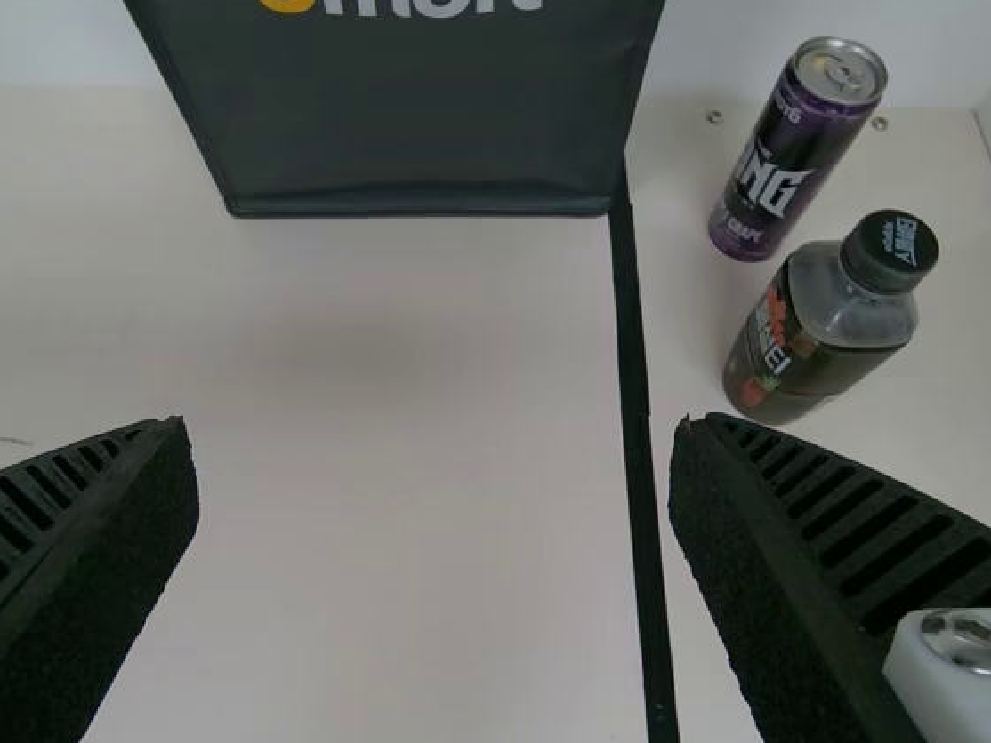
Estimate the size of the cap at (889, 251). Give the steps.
True span ≈ 4.2 cm
Edges: (858, 283), (919, 221)
Apparent span = sqrt((919 - 858)^2 + (283 - 221)^2) = 87 px
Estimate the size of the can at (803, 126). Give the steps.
True span ≈ 15.4 cm
Edges: (722, 249), (858, 45)
Apparent span = sqrt((858 - 722)^2 + (249 - 45)^2) = 245 px
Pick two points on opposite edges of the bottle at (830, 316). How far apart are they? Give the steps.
True span ≈ 7.5 cm
Edges: (787, 259), (871, 369)
Apparent span = sqrt((871 - 787)^2 + (369 - 259)^2) = 138 px
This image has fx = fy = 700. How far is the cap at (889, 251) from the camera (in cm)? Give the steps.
Distance = focal length * true span / apparent span = 700 * 4.2 / 87 = 33.8 cm
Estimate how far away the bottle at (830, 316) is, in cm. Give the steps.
Distance = focal length * true span / apparent span = 700 * 7.5 / 138 = 38.0 cm
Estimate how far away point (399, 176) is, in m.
0.495
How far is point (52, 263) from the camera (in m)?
0.510
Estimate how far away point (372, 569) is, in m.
0.422
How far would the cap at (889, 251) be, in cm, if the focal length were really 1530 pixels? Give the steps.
Distance = focal length * true span / apparent span = 1530 * 4.2 / 87 = 73.9 cm
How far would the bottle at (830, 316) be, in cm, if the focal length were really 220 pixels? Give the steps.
Distance = focal length * true span / apparent span = 220 * 7.5 / 138 = 12.0 cm
